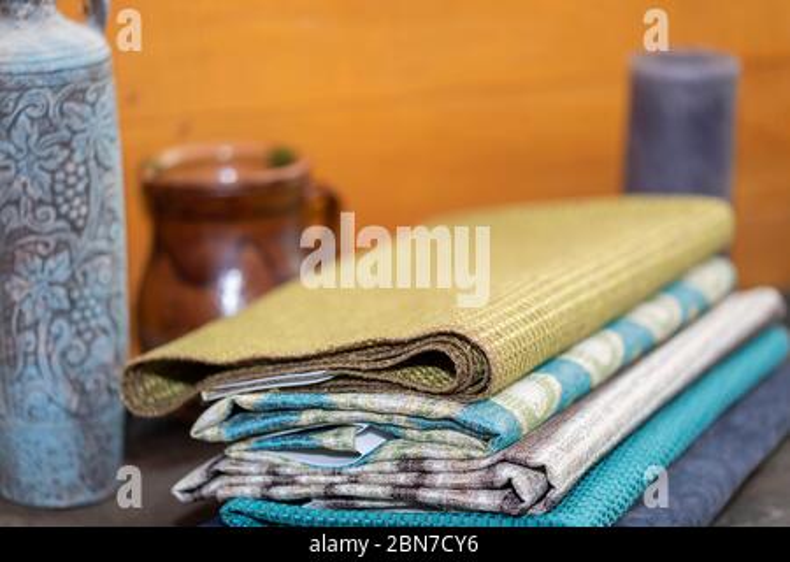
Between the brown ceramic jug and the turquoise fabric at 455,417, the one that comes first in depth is the turquoise fabric.
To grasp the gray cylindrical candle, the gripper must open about 6.6cm.
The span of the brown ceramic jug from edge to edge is 10.9cm.
